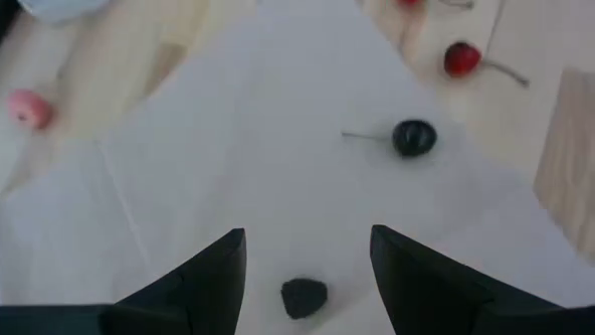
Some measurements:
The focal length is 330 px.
Prompt: Seen from the camera, does reaching the small dark fruit at (304, 297) from its left put the hand between the dark cherry at (413, 137) and the small dark fruit at (304, 297)?
Response: No

Prompt: If the arm picks up the dark cherry at (413, 137) and sets it down on the small dark fruit at (304, 297), is its sideways motion in the image rightward?
Response: No

